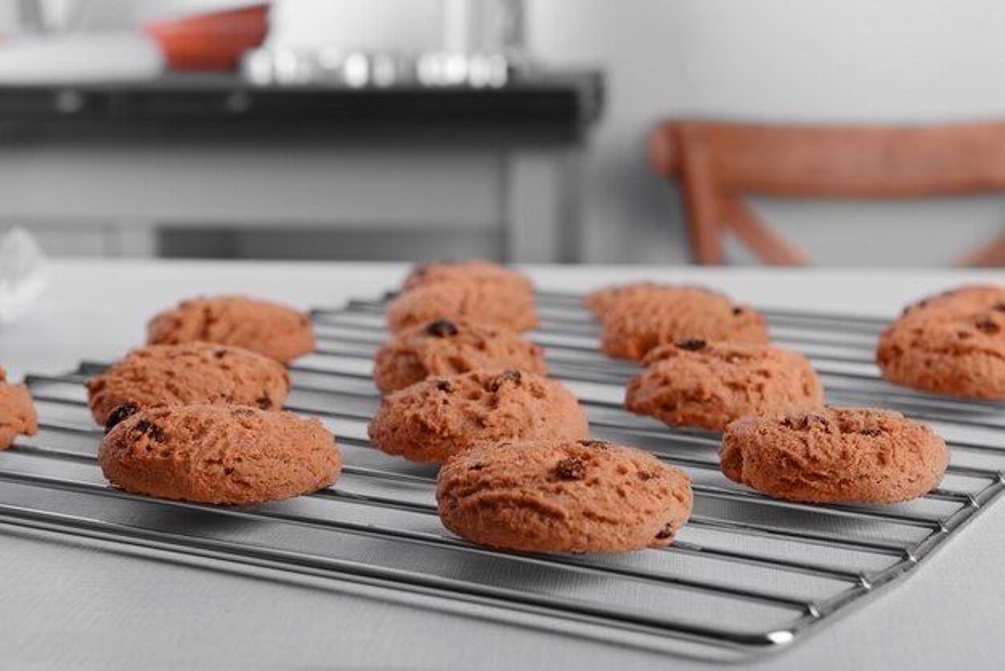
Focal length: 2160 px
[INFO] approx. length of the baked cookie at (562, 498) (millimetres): 64
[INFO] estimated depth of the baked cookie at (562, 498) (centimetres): 54.2
